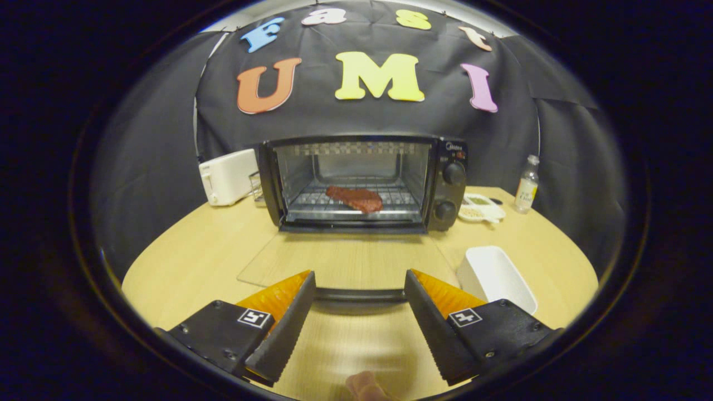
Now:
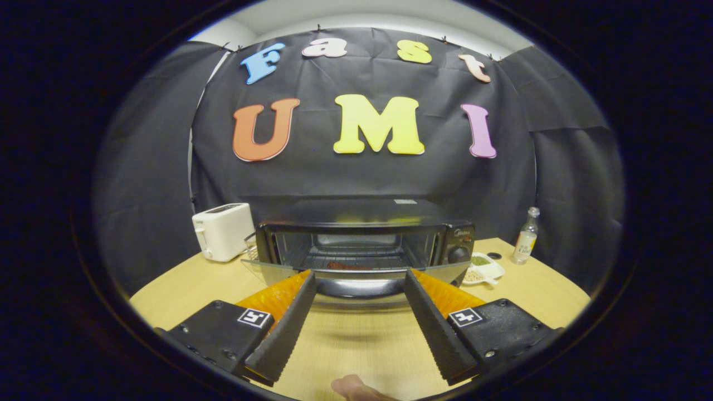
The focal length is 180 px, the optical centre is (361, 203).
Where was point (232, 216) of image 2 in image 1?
[237, 159]
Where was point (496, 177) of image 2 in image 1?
[498, 132]
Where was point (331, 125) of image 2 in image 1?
[332, 77]
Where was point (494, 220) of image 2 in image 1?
[497, 171]
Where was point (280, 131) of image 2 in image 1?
[283, 85]
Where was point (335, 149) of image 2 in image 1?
[337, 96]
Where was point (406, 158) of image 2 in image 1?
[407, 104]
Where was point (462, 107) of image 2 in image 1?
[462, 65]
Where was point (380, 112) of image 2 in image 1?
[380, 65]
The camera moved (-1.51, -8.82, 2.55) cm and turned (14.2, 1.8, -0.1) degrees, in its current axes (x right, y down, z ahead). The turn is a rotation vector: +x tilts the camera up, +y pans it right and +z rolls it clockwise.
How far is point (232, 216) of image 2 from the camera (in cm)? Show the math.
In image 1: (237, 159)
Lens distortion: too large to triangulate
Estimated depth ≈ 44.6 cm
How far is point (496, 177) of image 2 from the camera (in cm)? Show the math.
In image 1: (498, 132)
Lens distortion: too large to triangulate
Estimated depth ≈ 64.3 cm
